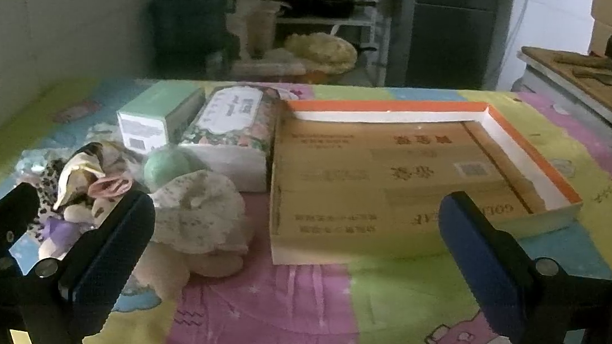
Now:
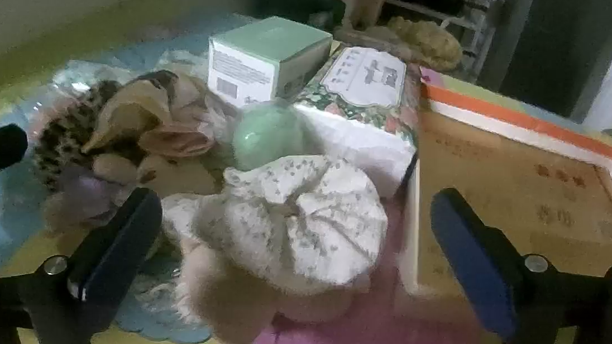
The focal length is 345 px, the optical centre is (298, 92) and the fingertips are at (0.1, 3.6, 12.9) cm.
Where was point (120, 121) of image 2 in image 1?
[73, 183]
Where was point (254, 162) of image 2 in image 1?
[157, 185]
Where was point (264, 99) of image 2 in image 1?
[161, 145]
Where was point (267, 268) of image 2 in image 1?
[173, 240]
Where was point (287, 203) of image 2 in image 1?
[182, 204]
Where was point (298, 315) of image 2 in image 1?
[206, 271]
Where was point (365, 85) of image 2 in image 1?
[226, 117]
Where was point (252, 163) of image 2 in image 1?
[156, 187]
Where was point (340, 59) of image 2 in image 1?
[211, 102]
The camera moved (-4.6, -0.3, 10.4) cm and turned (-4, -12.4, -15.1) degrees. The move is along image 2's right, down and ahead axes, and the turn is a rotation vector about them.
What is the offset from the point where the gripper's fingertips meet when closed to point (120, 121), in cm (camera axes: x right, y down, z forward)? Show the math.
Match in image 1: (73, 183)
Lens distortion: too large to triangulate
Depth by eye ≈ 17.4 cm
Right of the camera ≈ -9.9 cm
Down from the camera ≈ 1.6 cm
From the fingertips = (right, down, depth) − fingertips = (-9.9, 1.6, 17.4) − (0.1, 3.6, 12.9) = (-10.0, -2.0, 4.5) cm
If I closed now, would that point be between the fingertips? no
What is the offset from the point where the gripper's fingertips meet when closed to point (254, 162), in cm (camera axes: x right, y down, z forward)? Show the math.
Match in image 1: (157, 185)
Lens distortion: too large to triangulate
Depth by eye ≈ 17.5 cm
Right of the camera = (x − centre x) × depth / focal length = (254 − 298) × 17.5 / 345 = -2.2 cm
Down from the camera = (y − centre y) × depth / focal length = (162 − 92) × 17.5 / 345 = 3.6 cm
From the fingertips = (right, down, depth) − fingertips = (-2.2, 3.6, 17.5) − (0.1, 3.6, 12.9) = (-2.3, 0.0, 4.6) cm
If I closed now, would that point be between the fingertips? no
